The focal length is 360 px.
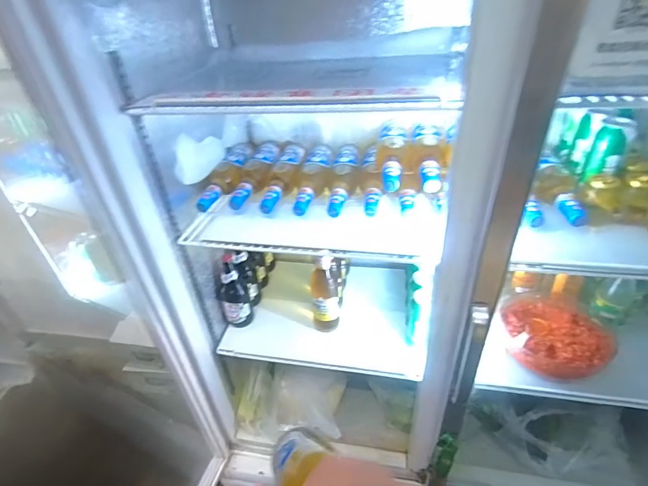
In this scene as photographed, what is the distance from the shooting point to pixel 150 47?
646mm

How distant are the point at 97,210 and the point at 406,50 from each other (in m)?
0.700

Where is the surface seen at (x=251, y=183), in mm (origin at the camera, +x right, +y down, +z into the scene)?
(-168, -138, 838)

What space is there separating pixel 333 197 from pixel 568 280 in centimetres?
60.9

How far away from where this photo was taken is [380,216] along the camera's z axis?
0.825 m

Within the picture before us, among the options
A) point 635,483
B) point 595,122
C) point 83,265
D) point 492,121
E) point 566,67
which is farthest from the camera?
point 83,265

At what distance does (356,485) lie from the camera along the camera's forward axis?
221mm

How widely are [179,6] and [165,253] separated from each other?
0.502 m

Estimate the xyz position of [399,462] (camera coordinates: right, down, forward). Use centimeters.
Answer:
(21.6, 62.8, 104.4)

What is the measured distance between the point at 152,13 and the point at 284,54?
300mm

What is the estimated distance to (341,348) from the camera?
0.948 metres

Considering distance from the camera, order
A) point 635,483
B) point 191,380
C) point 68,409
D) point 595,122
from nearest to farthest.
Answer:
point 595,122 → point 191,380 → point 635,483 → point 68,409

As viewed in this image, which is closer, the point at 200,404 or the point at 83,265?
the point at 200,404

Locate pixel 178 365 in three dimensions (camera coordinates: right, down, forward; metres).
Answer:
(-0.327, 0.274, 0.807)

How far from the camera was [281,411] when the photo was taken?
43.24 inches

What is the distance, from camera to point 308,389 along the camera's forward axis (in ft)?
3.543

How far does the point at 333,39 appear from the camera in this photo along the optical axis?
83.1 cm

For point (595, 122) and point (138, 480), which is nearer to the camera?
point (595, 122)

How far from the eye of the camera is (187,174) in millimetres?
777

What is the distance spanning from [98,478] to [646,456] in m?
1.716

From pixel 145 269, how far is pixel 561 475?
109.3 centimetres

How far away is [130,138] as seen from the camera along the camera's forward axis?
24.25 inches

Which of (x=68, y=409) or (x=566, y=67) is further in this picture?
(x=68, y=409)
